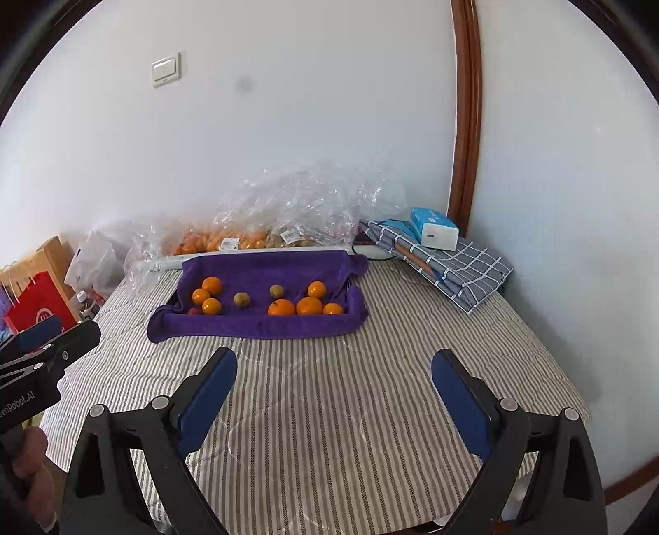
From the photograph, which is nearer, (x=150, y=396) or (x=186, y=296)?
(x=150, y=396)

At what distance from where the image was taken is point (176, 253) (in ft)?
1.799

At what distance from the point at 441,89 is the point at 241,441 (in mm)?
861

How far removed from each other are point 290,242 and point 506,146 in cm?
58.7

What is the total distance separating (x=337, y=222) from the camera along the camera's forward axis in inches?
22.15

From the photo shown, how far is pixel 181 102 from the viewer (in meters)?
0.455

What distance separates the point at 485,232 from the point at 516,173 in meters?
0.204

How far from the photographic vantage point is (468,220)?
0.683m

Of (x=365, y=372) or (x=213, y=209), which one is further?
(x=213, y=209)

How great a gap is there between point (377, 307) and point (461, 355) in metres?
0.166

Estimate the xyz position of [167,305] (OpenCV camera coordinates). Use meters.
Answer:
(-0.286, 0.044, 0.368)

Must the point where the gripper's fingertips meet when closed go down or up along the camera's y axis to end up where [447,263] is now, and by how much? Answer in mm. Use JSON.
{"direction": "up", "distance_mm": 69}

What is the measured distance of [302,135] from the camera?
56.5 centimetres

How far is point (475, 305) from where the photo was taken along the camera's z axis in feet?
1.275

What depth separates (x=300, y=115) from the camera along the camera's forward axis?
0.534 metres

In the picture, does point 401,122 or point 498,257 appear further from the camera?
point 401,122

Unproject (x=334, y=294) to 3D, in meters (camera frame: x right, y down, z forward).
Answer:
(0.001, 0.025, 0.444)

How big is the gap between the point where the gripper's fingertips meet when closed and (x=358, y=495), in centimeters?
18.6

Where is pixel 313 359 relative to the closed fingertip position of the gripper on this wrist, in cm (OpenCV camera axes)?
(-2.9, 7.3, 21.0)

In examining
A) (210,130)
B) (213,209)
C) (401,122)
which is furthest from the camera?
(213,209)

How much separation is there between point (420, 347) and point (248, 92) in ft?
2.221

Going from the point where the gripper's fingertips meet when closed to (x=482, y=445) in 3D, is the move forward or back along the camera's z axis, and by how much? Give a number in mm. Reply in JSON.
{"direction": "back", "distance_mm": 71}

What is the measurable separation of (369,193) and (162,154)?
0.578 meters

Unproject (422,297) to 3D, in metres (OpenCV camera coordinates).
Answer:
(0.164, 0.031, 0.452)

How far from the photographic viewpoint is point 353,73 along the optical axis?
1.575ft

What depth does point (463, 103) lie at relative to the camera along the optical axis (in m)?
0.505

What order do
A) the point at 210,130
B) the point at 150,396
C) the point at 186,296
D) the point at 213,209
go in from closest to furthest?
the point at 150,396, the point at 186,296, the point at 210,130, the point at 213,209
